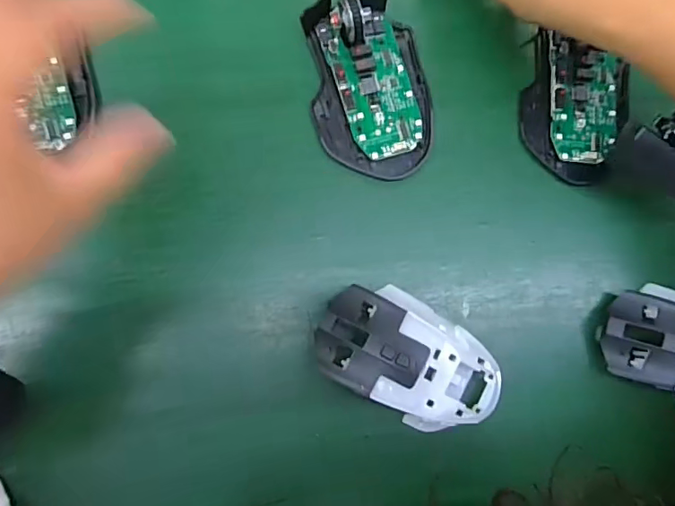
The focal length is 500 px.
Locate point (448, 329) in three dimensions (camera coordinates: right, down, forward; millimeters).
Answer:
(65, 44, 282)

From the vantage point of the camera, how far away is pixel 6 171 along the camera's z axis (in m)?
0.18

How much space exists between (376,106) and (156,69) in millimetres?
131

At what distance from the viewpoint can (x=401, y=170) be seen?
12.41 inches

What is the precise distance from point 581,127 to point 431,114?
3.91 inches

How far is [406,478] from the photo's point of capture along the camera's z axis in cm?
32.0

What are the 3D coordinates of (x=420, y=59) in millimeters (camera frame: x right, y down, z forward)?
(54, -124, 324)

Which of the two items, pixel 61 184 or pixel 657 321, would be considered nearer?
pixel 61 184

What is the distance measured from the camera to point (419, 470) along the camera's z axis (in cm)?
32.0

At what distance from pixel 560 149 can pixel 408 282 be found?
0.13 metres

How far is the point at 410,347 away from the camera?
269 mm

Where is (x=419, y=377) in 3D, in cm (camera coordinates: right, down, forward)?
(4.5, 6.8, 26.6)

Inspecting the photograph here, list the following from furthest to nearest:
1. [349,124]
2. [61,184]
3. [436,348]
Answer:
[349,124], [436,348], [61,184]

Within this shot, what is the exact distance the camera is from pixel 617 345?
0.30m

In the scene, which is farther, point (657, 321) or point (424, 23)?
point (424, 23)

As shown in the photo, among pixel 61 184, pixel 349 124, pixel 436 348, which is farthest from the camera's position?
pixel 349 124

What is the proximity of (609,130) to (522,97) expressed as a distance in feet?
0.20

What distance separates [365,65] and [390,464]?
25.7cm

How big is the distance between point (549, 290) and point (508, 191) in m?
0.07

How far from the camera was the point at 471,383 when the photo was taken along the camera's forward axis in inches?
11.34

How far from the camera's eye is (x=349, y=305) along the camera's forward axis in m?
0.29

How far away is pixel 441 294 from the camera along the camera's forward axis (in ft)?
1.01
